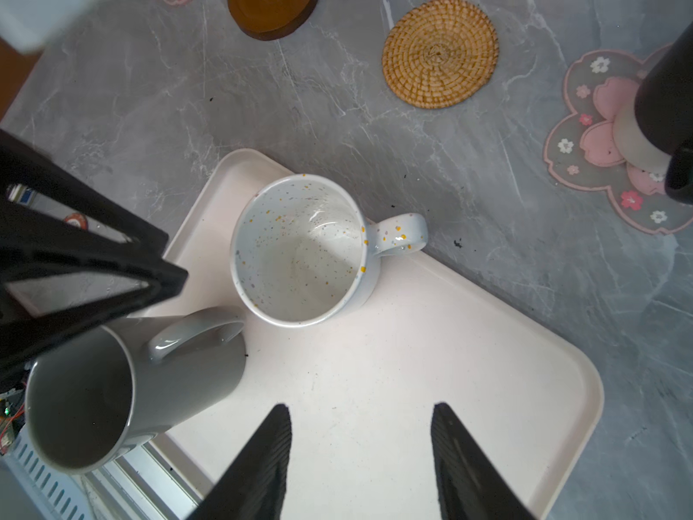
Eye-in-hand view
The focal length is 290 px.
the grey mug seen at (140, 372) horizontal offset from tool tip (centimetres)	13 left
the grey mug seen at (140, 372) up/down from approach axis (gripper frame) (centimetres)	5 down
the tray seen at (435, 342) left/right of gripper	right
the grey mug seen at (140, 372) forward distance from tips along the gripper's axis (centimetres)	6
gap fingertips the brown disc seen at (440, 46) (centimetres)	31
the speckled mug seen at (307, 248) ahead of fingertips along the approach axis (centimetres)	18
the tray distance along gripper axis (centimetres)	12
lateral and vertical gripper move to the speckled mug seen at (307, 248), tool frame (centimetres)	4 left; 3 down
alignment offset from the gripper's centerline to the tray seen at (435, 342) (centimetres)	7 right; 9 down
